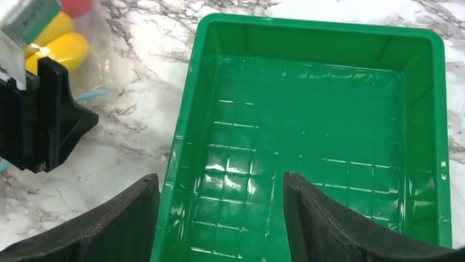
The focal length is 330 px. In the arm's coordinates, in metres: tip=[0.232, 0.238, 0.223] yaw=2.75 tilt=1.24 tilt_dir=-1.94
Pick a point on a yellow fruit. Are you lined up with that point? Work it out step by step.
Yellow fruit: at (69, 49)
Spot straight below the gripper: (250, 230)
Error right in the image ≈ -0.185 m
Error up in the image ≈ 0.186 m
Image right, in the arm's axes = (cos(yaw), sin(yaw)) = (cos(2.75), sin(2.75)) = (-0.924, 0.382)
Image up, in the arm's axes = (-sin(yaw), cos(yaw)) = (-0.382, -0.924)
Move = error right × image right + error up × image up = -0.185 × (-0.924, 0.382) + 0.186 × (-0.382, -0.924) = (0.100, -0.243) m
Target = tip + move = (0.232, 0.238) + (0.100, -0.243) = (0.332, -0.005) m
Distance to move = √(0.100² + (-0.243)²) = 0.263 m
Lined up (within 0.02 m)? 0.263 ≥ 0.02, so no
